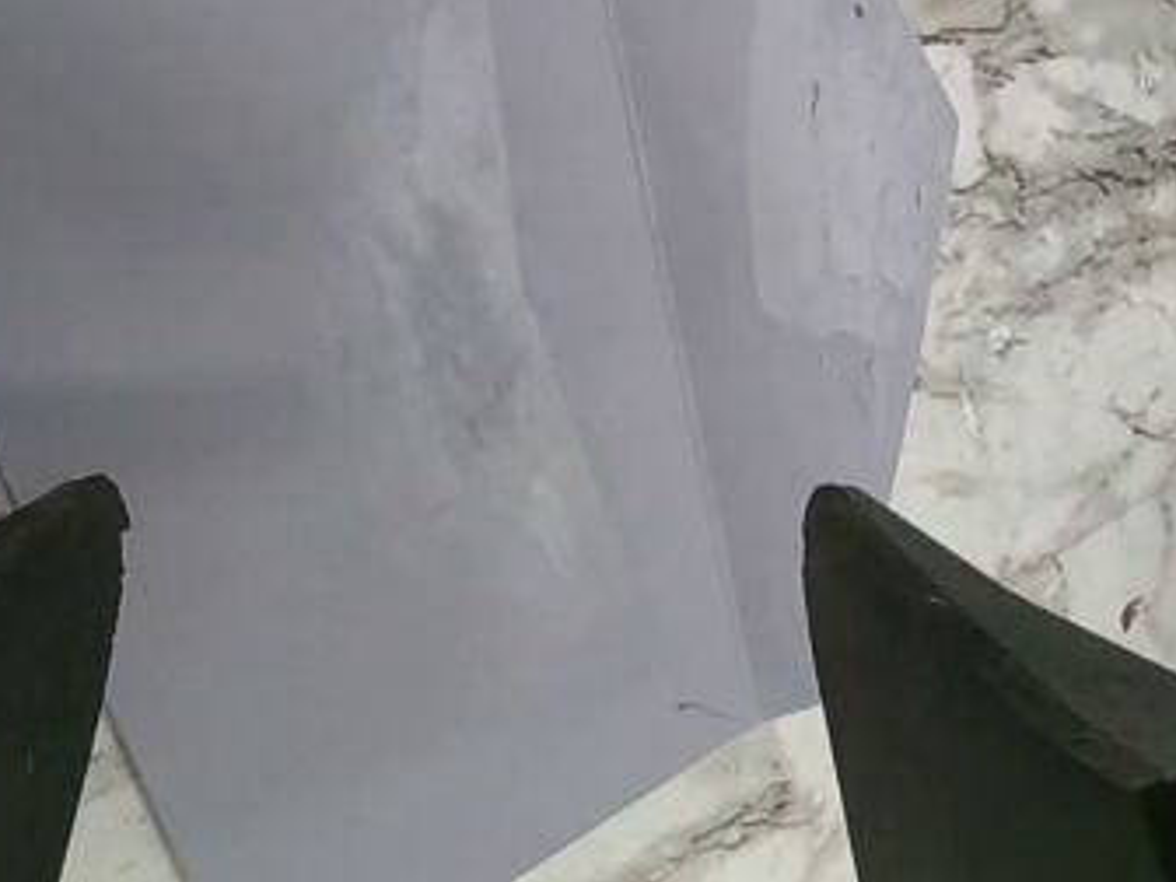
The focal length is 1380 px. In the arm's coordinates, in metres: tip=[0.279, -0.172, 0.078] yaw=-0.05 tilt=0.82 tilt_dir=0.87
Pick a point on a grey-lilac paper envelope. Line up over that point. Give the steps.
Grey-lilac paper envelope: at (383, 89)
Spot straight below the gripper: (236, 378)
Error right in the picture ≈ 0.024 m
Error up in the picture ≈ 0.041 m
Picture right, in the arm's axes = (cos(yaw), sin(yaw)) = (cos(-0.05), sin(-0.05)) = (0.999, -0.050)
Picture up, in the arm's axes = (-sin(yaw), cos(yaw)) = (0.050, 0.999)
Move = error right × picture right + error up × picture up = 0.024 × (0.999, -0.050) + 0.041 × (0.050, 0.999) = (0.026, 0.040) m
Goal = tip + move = (0.279, -0.172) + (0.026, 0.040) = (0.305, -0.132) m
Distance to move = √(0.026² + 0.040²) = 0.048 m
Lined up to begin with (within 0.02 m)? 0.048 ≥ 0.02, so no
